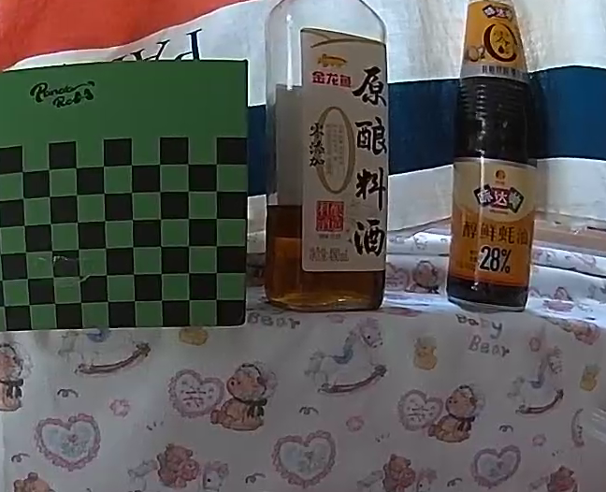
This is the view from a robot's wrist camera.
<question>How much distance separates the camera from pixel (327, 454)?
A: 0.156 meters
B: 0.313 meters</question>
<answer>B</answer>
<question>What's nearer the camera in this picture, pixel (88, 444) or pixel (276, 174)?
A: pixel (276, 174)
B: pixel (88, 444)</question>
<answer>B</answer>
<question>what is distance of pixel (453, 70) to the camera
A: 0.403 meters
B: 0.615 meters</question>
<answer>A</answer>
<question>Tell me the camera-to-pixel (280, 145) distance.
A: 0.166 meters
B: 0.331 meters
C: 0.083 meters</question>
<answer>B</answer>
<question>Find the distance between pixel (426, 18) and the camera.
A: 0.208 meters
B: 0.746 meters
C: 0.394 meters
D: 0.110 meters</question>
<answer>C</answer>
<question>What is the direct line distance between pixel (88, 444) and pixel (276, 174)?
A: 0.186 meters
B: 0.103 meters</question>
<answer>A</answer>
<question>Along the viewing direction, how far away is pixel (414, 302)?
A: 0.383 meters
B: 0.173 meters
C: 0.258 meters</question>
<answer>A</answer>
